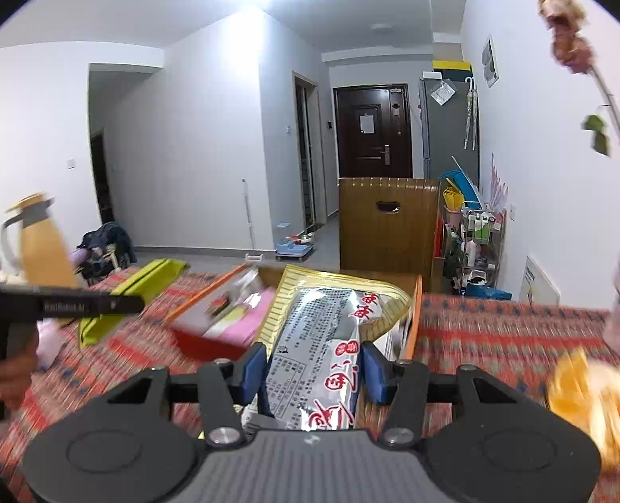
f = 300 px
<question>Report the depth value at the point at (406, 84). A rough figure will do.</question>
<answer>151 inches</answer>
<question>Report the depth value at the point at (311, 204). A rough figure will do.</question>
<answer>154 inches</answer>
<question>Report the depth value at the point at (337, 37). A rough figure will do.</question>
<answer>129 inches</answer>
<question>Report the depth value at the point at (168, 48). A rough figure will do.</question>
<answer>104 inches</answer>
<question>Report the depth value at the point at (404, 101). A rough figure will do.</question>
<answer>155 inches</answer>
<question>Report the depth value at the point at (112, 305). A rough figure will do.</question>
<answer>8 inches</answer>
